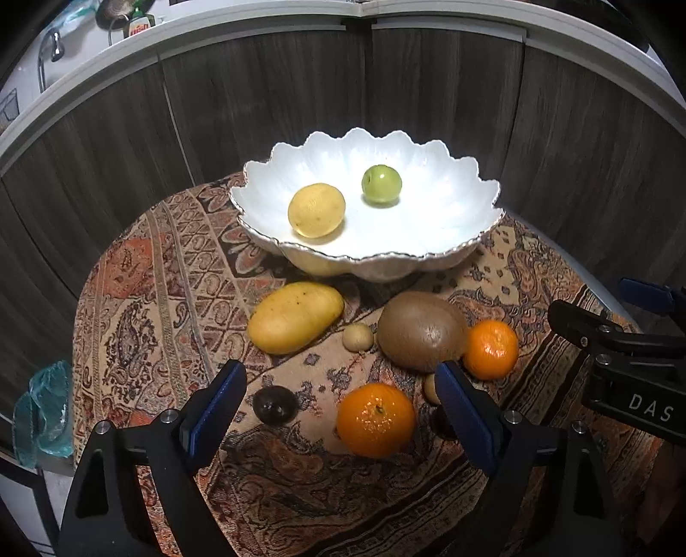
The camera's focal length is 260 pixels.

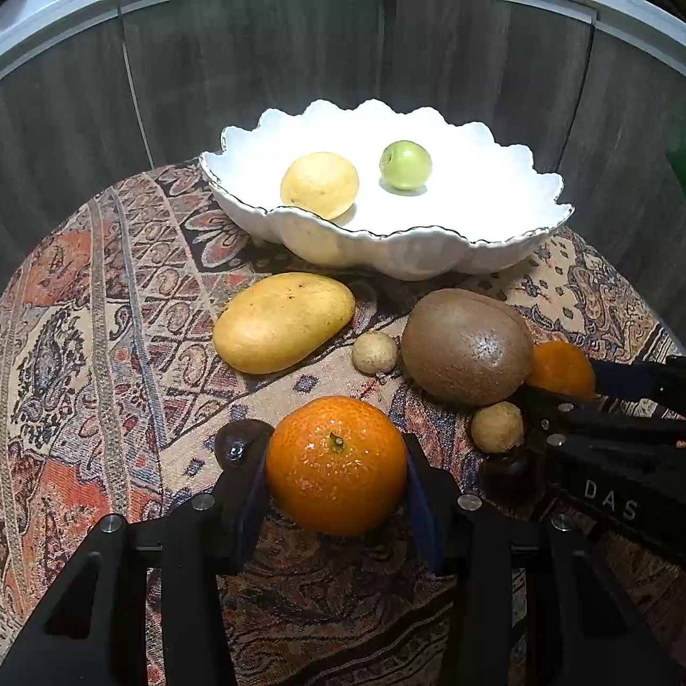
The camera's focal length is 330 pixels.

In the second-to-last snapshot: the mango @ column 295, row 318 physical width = 0.048 metres.
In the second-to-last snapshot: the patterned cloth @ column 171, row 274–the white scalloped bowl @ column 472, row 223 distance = 0.331 metres.
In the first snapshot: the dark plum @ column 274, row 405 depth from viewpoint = 0.152 metres.
